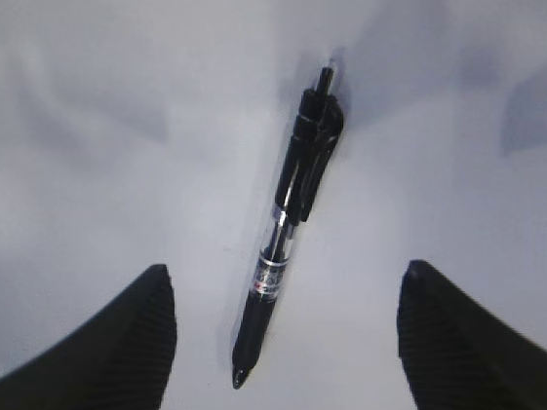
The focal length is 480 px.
The z-distance from the camera to the spot at pixel [97, 104] is 7 inches.
The actual distance between the spot at pixel [43, 400] and the spot at pixel [97, 104] is close to 5 inches.
Looking through the camera, the spot at pixel [521, 217] is about 7 inches away.
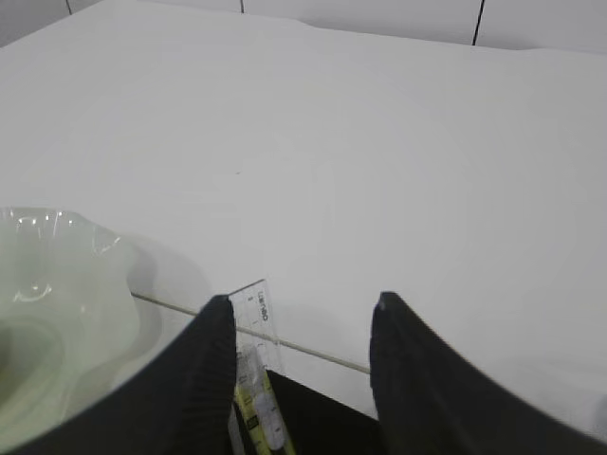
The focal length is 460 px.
The z-distance from the camera to the spot at pixel [174, 171] is 19 inches.
The actual distance between the spot at pixel [19, 92] and the spot at pixel [396, 42] is close to 21 inches.
Looking through the camera, the spot at pixel [170, 172] is about 19 inches away.
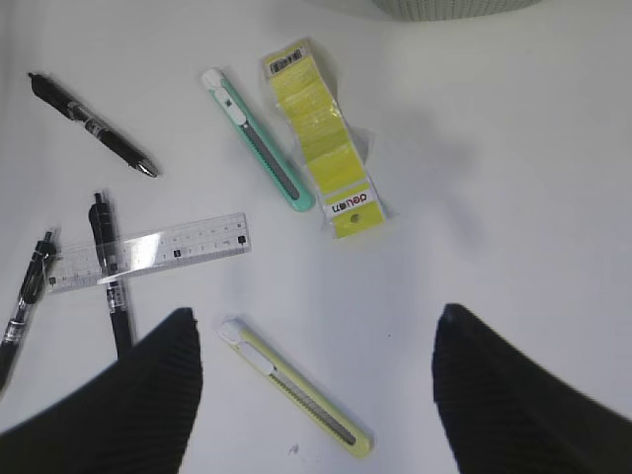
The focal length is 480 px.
The z-distance from the camera to the spot at pixel [269, 140] is 14 inches.
The actual distance between the spot at pixel [161, 345] and the spot at pixel [568, 300] is close to 11 inches.
Looking through the camera, the spot at pixel [369, 375] is about 13 inches away.
